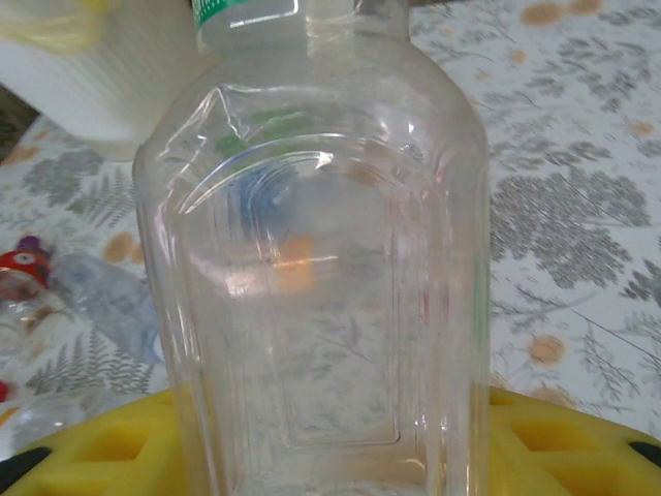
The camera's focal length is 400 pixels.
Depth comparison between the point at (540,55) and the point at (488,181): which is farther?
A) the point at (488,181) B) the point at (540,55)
B)
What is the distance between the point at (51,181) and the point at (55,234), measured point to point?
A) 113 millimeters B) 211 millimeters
A)
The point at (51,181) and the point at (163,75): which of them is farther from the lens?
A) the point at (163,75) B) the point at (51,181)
B)
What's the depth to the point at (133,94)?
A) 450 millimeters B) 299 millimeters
A)
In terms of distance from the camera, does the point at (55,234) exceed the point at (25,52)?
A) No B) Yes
B)
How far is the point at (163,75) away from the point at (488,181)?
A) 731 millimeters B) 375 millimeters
B)
